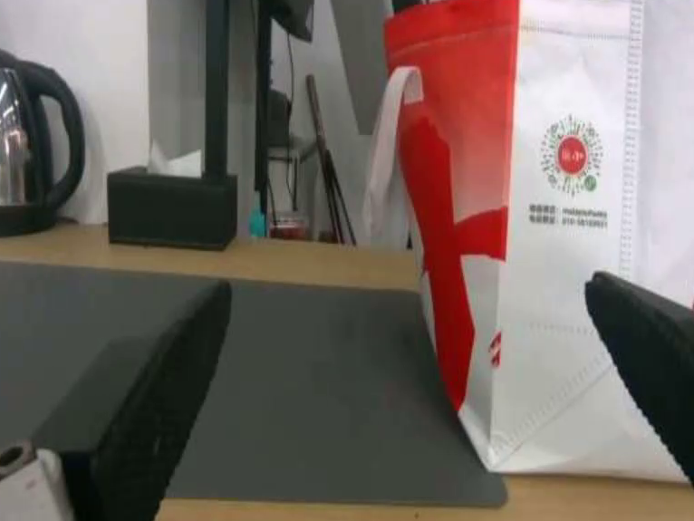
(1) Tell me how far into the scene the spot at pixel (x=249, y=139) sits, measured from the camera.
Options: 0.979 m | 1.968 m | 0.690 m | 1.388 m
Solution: 1.388 m
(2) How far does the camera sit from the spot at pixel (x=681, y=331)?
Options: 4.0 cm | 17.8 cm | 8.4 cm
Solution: 8.4 cm
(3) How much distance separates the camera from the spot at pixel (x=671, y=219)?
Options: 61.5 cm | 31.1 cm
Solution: 31.1 cm
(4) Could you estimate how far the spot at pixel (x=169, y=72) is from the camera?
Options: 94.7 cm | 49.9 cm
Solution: 94.7 cm
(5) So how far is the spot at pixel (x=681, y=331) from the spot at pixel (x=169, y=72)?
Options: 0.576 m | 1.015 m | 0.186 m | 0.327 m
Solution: 1.015 m
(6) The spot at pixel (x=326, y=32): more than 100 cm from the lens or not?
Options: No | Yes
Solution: Yes
